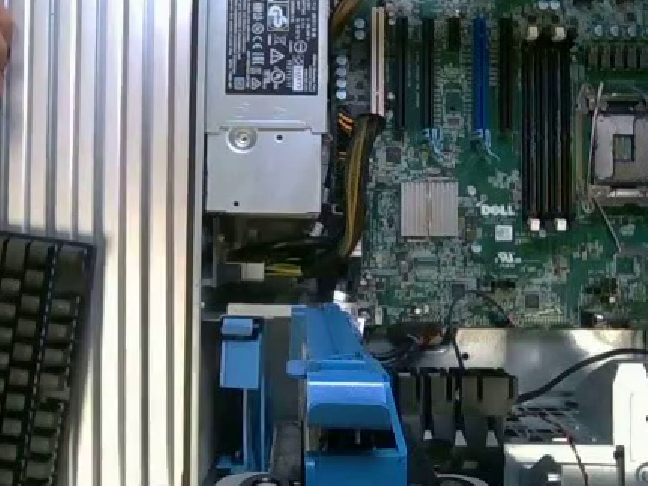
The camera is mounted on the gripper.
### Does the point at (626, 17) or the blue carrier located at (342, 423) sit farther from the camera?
The point at (626, 17)

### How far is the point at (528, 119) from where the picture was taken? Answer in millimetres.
~463 millimetres

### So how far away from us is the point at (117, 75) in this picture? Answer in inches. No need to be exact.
~19 inches

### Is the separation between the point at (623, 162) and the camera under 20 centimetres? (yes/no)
No

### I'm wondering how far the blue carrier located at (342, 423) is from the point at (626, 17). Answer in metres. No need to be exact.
~0.48 metres

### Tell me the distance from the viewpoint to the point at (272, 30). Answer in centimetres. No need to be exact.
~31 centimetres

